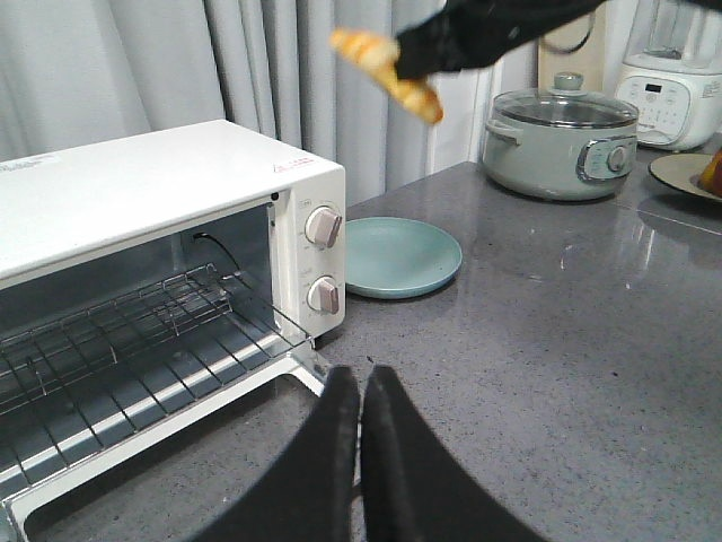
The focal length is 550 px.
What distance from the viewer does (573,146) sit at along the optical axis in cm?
86.7

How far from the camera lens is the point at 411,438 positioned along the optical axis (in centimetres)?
8.3

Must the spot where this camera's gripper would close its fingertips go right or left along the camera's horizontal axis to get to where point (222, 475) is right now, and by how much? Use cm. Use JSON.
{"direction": "left", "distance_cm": 11.0}

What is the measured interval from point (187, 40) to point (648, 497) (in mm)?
651

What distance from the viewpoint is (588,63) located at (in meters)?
1.196

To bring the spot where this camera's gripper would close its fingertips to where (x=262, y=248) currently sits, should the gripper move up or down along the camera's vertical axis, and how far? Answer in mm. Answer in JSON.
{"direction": "up", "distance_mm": 33}

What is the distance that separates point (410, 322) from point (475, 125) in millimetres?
588

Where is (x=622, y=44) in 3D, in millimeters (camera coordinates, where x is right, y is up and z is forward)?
(561, 440, 1210)

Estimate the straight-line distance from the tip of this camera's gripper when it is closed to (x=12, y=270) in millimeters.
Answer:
299

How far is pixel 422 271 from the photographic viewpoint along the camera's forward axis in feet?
2.381

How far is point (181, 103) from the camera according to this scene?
67.9 centimetres

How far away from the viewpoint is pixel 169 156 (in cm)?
50.6

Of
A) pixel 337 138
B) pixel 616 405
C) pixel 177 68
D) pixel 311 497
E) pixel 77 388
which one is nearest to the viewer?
pixel 311 497

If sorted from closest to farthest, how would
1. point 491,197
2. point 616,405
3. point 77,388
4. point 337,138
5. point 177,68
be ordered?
point 77,388 → point 616,405 → point 177,68 → point 337,138 → point 491,197

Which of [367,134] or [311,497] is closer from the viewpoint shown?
[311,497]

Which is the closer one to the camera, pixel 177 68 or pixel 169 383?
pixel 169 383

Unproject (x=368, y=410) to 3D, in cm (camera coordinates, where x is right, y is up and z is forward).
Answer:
(0.1, -2.7, 9.3)

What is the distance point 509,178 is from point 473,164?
0.515 feet

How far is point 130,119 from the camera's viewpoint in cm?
61.4

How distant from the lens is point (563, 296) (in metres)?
0.688

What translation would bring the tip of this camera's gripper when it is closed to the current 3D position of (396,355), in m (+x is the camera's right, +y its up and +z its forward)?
(0.037, -0.078, 0.465)

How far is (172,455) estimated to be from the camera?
461mm

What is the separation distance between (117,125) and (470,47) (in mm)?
379

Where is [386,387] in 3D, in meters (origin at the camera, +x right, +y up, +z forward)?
(0.004, -0.025, 0.100)

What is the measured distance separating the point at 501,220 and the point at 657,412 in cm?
40.8

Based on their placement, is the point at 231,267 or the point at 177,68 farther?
the point at 177,68

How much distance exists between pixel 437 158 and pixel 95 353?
72.5 centimetres
